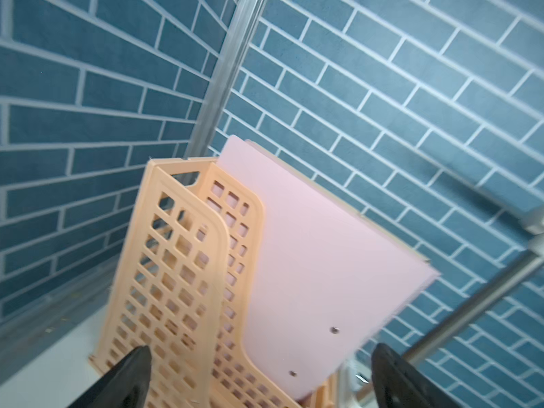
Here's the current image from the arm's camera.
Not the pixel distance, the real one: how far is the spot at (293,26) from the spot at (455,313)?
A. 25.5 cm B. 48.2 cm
B
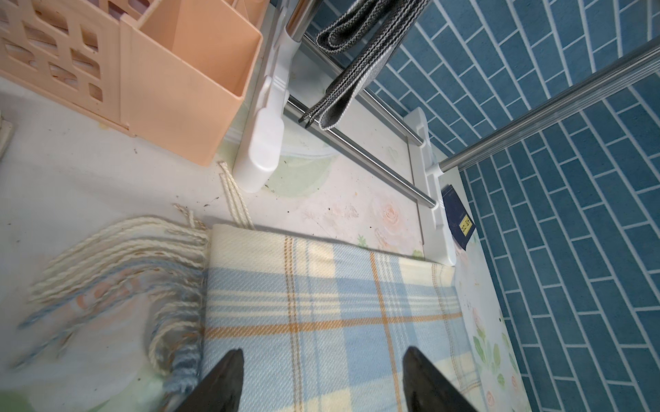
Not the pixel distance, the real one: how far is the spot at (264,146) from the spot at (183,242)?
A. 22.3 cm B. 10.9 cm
B
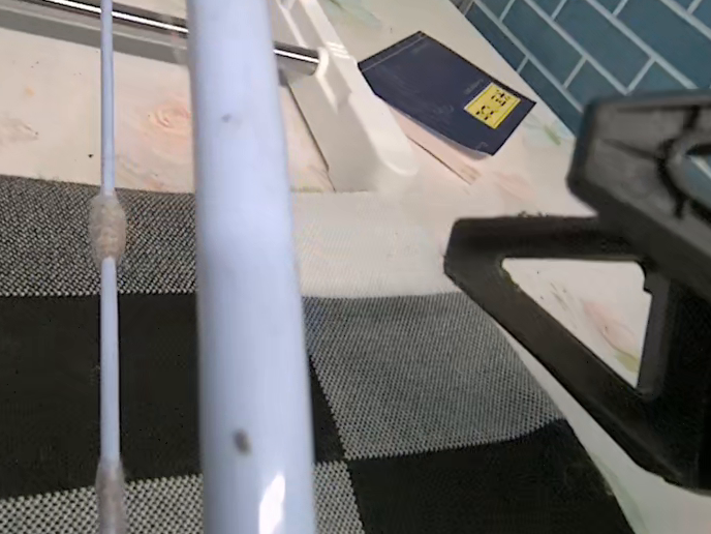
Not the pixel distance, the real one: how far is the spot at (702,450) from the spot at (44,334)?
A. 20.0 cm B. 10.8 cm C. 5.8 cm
A
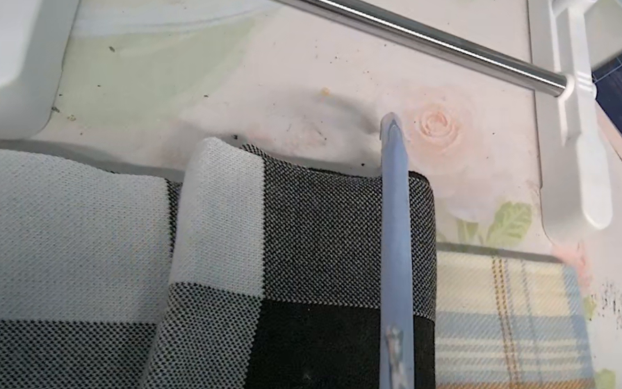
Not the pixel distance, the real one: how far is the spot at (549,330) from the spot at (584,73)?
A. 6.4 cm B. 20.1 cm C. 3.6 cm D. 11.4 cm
B
